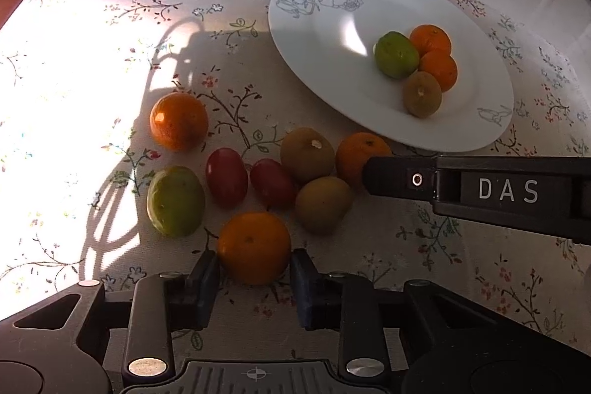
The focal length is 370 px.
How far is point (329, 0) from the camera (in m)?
0.281
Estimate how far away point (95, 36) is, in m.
0.242
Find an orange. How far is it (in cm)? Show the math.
Location: (255, 240)
Edges: (217, 248), (290, 248)
Size in pixels = 290 − 217 = 73 px
Physical size ≈ 3.0 cm
Distance = focal length × physical size / size in pixels = 370 × 3.0 / 73 = 15.2 cm
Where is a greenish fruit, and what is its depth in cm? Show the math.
Location: (175, 199)
Edges: (175, 166), (175, 237)
Size in pixels = 237 − 166 = 71 px
Physical size ≈ 3.4 cm
Distance = focal length × physical size / size in pixels = 370 × 3.4 / 71 = 17.7 cm
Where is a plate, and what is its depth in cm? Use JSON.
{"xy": [330, 15], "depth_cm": 27.1}
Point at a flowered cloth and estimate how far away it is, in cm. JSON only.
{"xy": [20, 197], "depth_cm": 17.5}
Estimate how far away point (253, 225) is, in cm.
14.7
